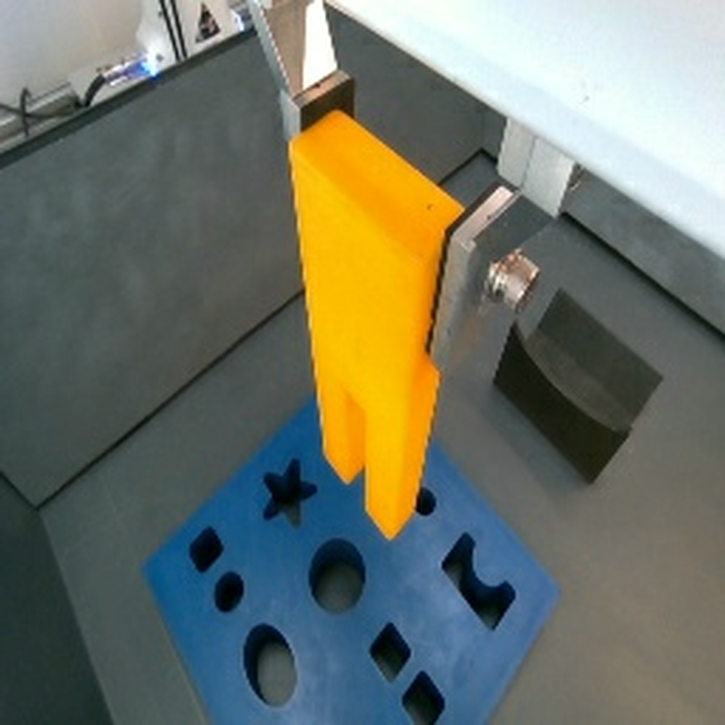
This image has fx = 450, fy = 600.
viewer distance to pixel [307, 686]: 12.0 inches.
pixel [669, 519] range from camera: 15.9 inches.
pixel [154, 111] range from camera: 17.2 inches.
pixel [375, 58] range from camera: 21.5 inches.
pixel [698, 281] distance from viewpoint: 19.7 inches.
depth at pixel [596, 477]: 16.2 inches.
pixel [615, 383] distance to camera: 17.8 inches.
